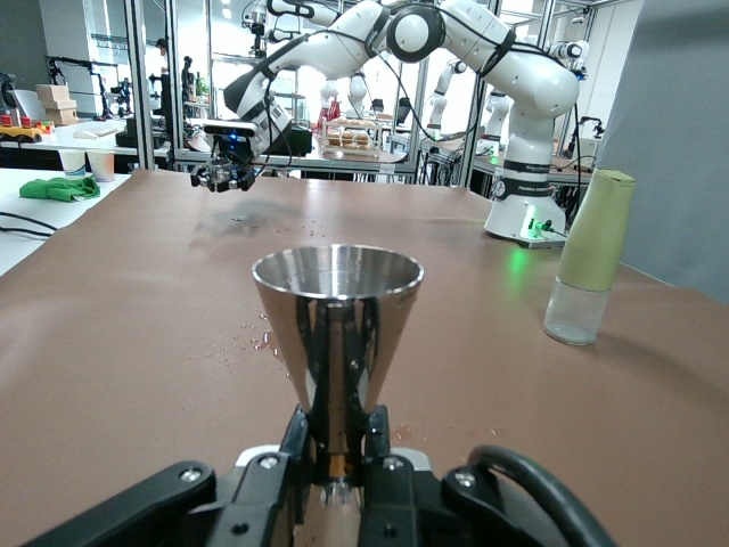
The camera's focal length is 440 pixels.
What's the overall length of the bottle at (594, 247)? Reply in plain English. I'd say 234 mm.
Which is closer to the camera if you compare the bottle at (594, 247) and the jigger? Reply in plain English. The jigger is nearer.
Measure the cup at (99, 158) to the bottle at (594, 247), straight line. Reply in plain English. Roughly 1363 mm in a straight line.
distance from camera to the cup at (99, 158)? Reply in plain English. Approximately 1312 mm.
